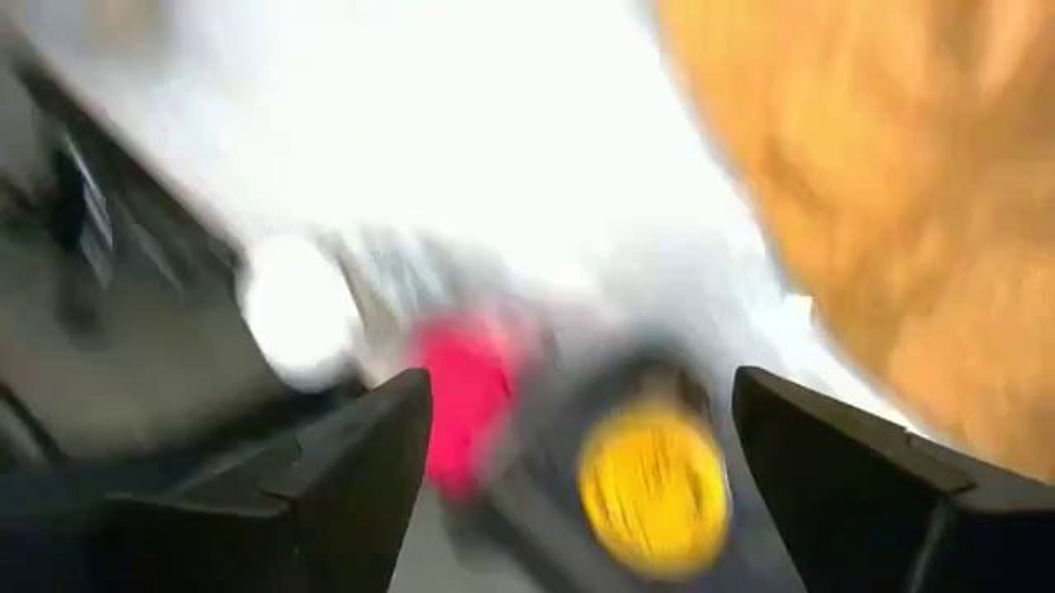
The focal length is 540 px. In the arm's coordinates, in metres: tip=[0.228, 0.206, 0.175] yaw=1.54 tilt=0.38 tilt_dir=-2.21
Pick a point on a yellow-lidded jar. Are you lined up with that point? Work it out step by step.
Yellow-lidded jar: pixel (653, 486)
Spot straight below the gripper: (667, 285)
Offset right in the picture ≈ 0.007 m (measured parallel to the ground, though from here the point appears left of the landing spot)
Offset up in the picture ≈ -0.057 m
Picture right, in the arm's axes = (cos(yaw), sin(yaw)) = (cos(1.54), sin(1.54)) = (0.031, 1.000)
Picture up, in the arm's axes = (-sin(yaw), cos(yaw)) = (-1.000, 0.031)
Move = offset right × picture right + offset up × picture up = 0.007 × (0.031, 1.000) + (-0.057) × (-1.000, 0.031) = (0.057, 0.005) m
Target = tip + move = (0.228, 0.206) + (0.057, 0.005) = (0.285, 0.211) m
Length of the move = √(0.057² + 0.005²) = 0.057 m
Lined up (within 0.02 m)? 0.057 ≥ 0.02, so no
